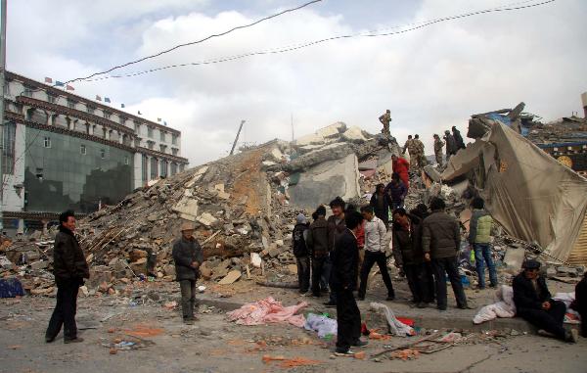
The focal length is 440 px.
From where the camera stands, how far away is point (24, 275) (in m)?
12.0

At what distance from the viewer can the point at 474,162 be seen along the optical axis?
44.1 feet

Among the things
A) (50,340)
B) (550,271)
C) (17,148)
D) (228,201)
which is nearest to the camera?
(50,340)

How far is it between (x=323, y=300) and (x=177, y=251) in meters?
2.81

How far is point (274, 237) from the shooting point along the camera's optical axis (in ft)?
41.2

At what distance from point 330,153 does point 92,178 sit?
1481 inches

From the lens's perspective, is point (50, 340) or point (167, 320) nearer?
point (50, 340)

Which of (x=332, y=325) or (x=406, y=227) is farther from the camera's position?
(x=406, y=227)

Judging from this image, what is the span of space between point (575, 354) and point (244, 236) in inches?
332

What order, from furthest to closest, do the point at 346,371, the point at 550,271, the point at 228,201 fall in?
1. the point at 228,201
2. the point at 550,271
3. the point at 346,371

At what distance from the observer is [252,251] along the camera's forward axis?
1169 cm

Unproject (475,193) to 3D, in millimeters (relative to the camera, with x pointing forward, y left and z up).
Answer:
(12875, -5281, -198)

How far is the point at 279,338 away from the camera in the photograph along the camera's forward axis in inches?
238

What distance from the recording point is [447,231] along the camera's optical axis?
6875 mm

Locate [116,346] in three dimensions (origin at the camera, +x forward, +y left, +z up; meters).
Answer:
(5.65, 2.24, -2.03)

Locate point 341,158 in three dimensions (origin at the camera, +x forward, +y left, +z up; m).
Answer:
(16.36, -1.78, 1.04)

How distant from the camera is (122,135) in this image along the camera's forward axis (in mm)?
55438

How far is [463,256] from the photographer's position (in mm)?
9742

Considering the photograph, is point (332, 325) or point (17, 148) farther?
point (17, 148)

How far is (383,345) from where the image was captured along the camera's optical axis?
222 inches

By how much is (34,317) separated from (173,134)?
65934 millimetres

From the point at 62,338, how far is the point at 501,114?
1622 centimetres

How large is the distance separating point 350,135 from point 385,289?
10963 mm
